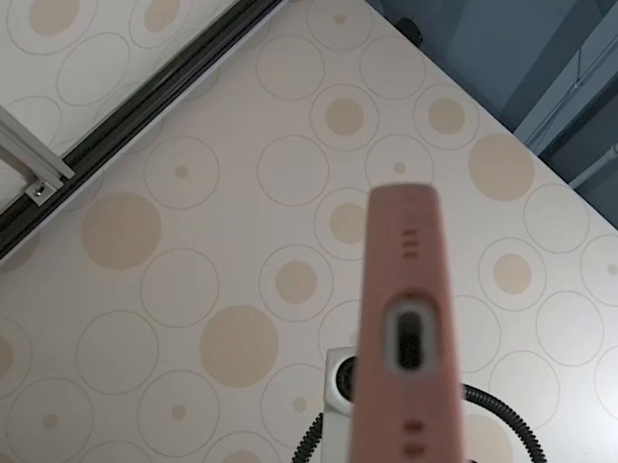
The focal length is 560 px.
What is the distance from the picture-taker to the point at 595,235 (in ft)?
2.68

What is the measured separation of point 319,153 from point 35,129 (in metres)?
0.36

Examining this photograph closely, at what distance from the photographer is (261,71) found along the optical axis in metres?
0.90

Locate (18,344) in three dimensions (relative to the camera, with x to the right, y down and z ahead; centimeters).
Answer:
(-37.1, 14.2, 79.5)

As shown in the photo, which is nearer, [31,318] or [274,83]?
[31,318]

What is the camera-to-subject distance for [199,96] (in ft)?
2.90

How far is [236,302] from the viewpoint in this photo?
0.80 meters

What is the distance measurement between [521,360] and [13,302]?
697 mm

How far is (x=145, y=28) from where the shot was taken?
786mm

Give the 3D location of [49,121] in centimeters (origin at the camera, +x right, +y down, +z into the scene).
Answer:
(-31.4, -12.5, 76.4)

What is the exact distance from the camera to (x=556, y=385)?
76.0 cm

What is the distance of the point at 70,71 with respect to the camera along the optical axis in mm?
734

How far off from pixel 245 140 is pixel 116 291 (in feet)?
0.88

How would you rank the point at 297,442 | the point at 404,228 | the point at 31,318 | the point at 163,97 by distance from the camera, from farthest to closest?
the point at 163,97, the point at 31,318, the point at 297,442, the point at 404,228

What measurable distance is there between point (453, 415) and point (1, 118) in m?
0.69

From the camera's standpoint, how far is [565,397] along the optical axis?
0.76 metres

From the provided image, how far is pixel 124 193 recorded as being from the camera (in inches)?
33.34

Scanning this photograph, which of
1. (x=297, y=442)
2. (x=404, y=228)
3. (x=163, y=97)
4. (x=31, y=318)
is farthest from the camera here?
(x=163, y=97)

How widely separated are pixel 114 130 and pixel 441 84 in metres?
0.49

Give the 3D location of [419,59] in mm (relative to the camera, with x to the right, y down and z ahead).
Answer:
(181, -255, 897)

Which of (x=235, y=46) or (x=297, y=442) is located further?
(x=235, y=46)

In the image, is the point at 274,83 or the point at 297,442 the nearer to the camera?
the point at 297,442

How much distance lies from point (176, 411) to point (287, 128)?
40.7cm
